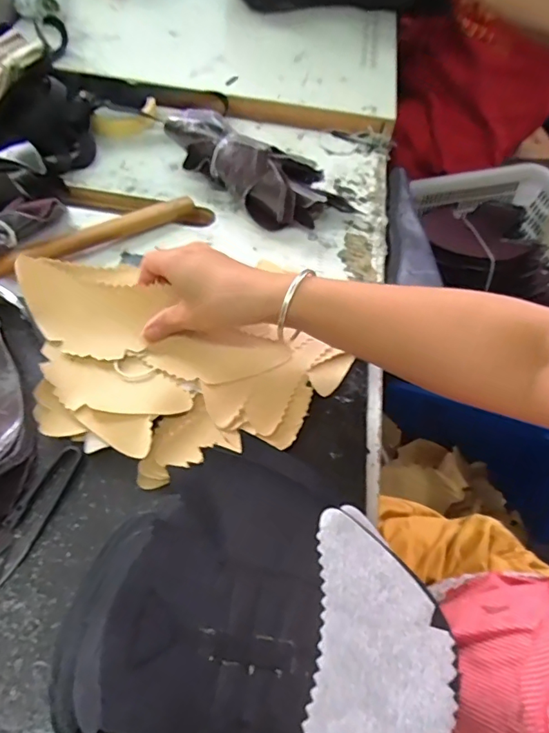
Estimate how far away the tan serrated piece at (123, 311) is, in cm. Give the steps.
Edges: (22, 294), (290, 353)
Real span ≈ 22.7 cm
Span in pixels = √((290 - 22)² + (353 - 294)²) = 274 px
Focal length ≈ 490 px
Depth = focal length × real span / span in pixels = 490 × 22.7 / 274 = 40.6 cm
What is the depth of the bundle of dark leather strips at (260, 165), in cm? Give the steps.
Edges: (171, 115), (354, 212)
Real span ≈ 22.5 cm
Span in pixels = √((354 - 171)² + (212 - 115)²) = 207 px
Depth = focal length × real span / span in pixels = 490 × 22.5 / 207 = 53.3 cm
